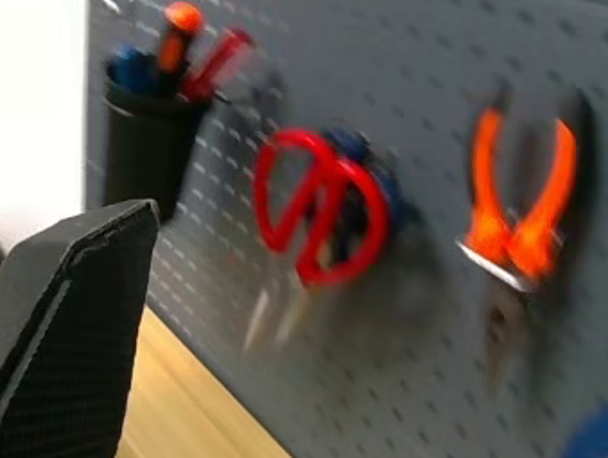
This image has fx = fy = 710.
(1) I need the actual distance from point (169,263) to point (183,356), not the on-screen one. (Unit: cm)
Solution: 9.8
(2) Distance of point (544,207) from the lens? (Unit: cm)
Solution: 31.5
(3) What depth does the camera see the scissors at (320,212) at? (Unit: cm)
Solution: 42.3
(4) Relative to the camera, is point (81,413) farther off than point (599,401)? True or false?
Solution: False
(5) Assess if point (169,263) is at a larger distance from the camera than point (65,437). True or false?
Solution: True
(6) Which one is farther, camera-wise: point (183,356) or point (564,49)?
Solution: point (183,356)
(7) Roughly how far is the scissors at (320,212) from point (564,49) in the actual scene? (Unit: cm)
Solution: 16.7
